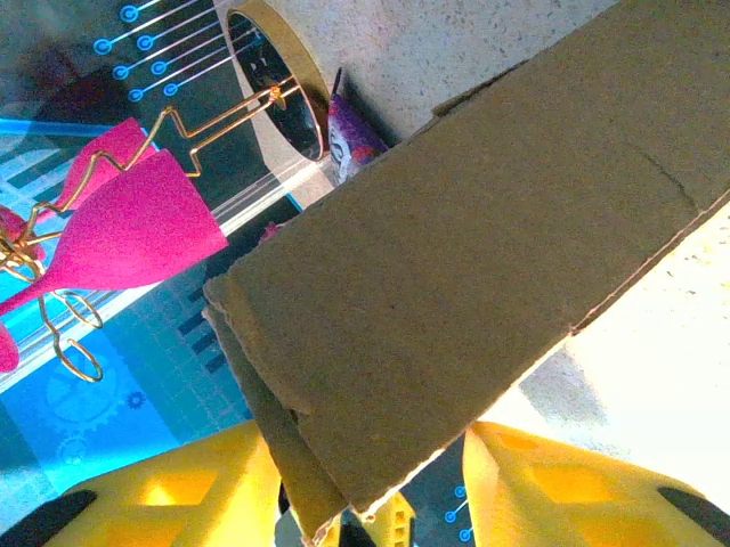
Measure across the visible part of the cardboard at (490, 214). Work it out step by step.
Physical span ≈ 5.2 cm
Endpoints: (425, 128), (576, 328)
Apparent span = √((576 − 425)² + (328 − 128)²) = 251 px
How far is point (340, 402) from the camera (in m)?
0.08
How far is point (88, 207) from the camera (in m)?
0.29
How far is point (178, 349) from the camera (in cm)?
79.2
